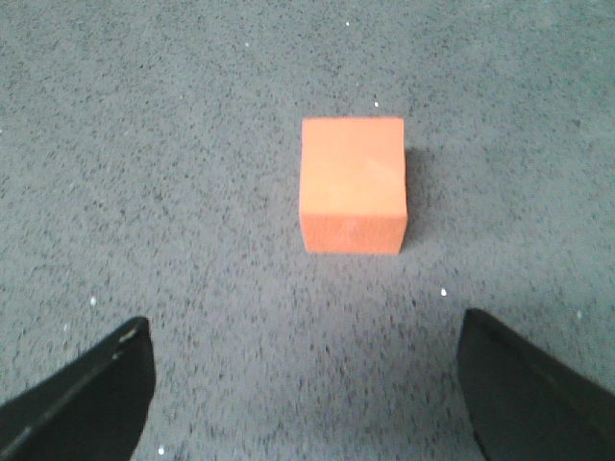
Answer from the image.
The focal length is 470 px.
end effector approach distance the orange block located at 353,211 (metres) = 0.140
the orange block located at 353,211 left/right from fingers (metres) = right by 0.022
